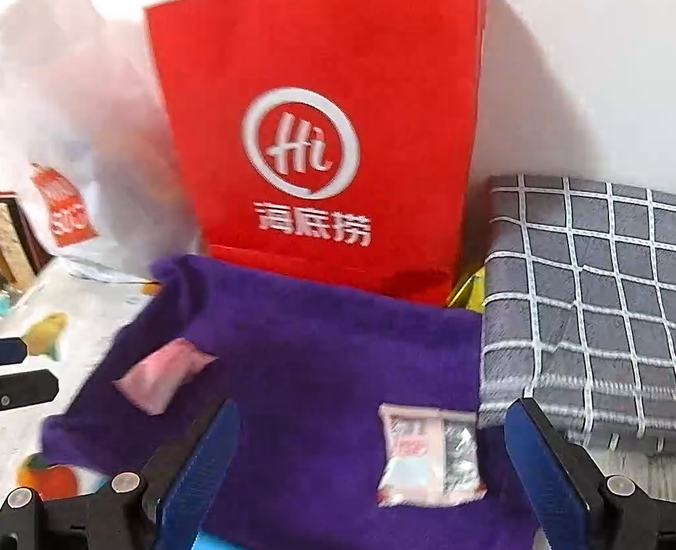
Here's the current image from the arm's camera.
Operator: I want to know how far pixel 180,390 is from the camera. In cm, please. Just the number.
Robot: 29.6
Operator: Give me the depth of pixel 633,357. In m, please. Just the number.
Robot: 0.227
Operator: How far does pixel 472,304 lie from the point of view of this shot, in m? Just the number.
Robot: 0.313
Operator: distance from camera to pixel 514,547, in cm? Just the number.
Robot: 17.1
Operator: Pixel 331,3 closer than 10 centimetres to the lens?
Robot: no
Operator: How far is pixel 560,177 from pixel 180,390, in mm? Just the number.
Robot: 376
